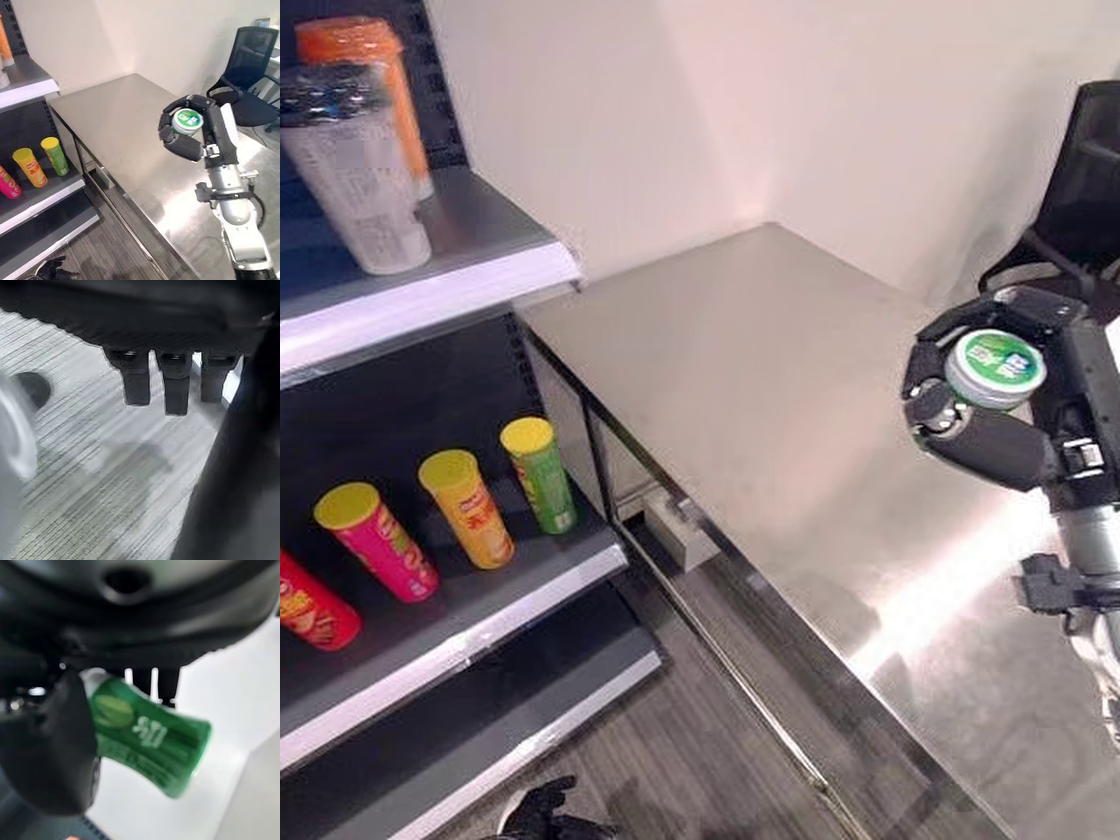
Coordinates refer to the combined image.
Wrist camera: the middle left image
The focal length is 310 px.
### What's the depth to point [32, 520]? (in m)
0.526

### Kindly provide the distance between point [236, 510] and point [126, 442]. (in m)
0.510

### If I'm looking through this camera, how far away is point [236, 510]? (in m)
0.067

